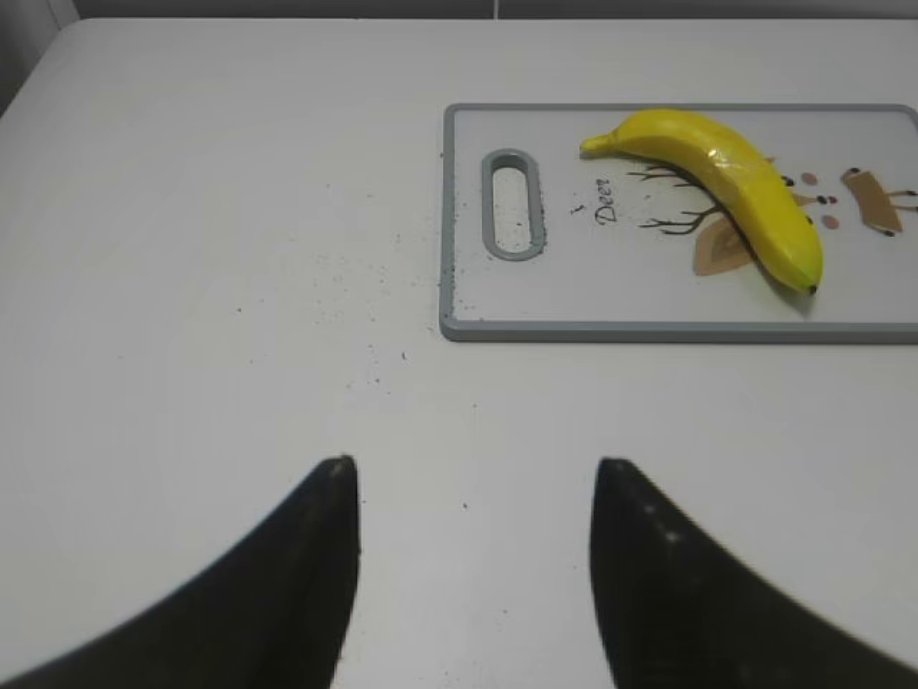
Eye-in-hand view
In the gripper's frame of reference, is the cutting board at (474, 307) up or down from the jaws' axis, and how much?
down: 2.7 inches
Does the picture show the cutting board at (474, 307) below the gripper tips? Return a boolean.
false
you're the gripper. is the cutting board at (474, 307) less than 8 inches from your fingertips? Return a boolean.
false
